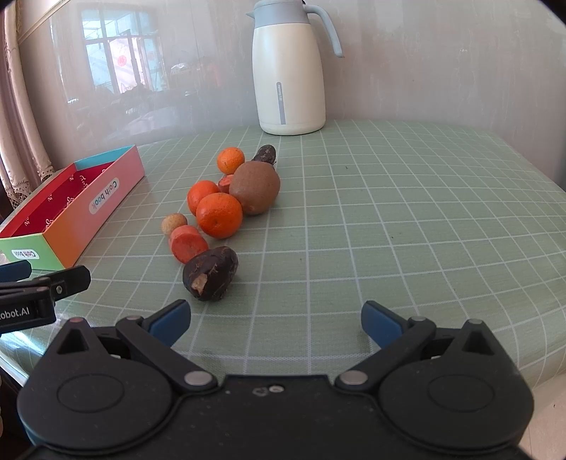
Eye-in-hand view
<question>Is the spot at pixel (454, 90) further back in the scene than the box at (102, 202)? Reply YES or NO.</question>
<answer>YES</answer>
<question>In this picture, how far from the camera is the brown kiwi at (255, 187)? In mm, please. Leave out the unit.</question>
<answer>247</answer>
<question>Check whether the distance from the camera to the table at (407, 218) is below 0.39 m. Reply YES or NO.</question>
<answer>YES</answer>
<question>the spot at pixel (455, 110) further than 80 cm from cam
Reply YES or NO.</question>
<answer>NO</answer>
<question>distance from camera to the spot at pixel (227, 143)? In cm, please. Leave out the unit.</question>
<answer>46.2</answer>
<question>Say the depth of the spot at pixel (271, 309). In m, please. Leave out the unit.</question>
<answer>0.179</answer>
